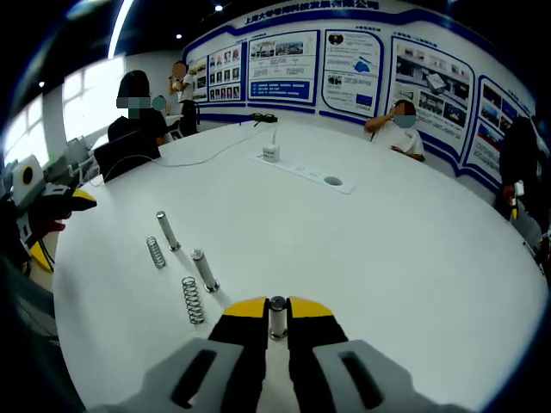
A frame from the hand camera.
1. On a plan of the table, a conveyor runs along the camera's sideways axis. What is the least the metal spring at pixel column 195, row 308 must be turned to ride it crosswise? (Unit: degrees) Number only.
26
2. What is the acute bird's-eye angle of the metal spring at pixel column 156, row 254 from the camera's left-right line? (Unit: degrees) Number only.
46
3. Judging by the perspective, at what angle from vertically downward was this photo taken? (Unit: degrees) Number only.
54
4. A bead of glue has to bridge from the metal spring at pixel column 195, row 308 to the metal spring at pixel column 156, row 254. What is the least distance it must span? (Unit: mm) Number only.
34
